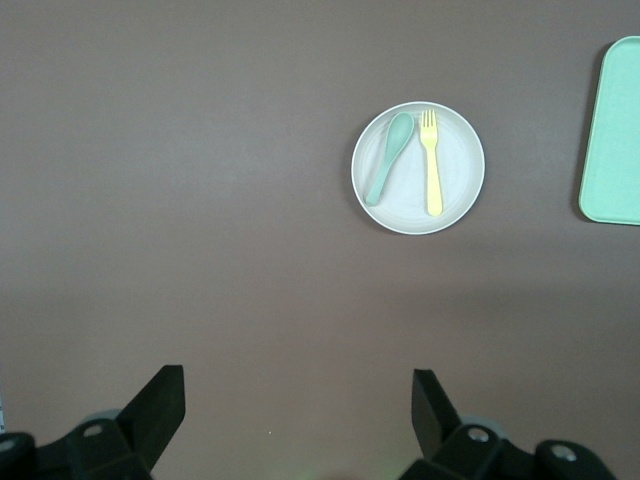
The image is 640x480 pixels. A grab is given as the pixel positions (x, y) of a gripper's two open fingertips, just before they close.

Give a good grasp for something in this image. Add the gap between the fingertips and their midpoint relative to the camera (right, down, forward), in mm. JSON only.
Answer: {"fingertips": [[419, 169], [444, 169]], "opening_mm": 39, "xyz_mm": [170, -117, 603]}

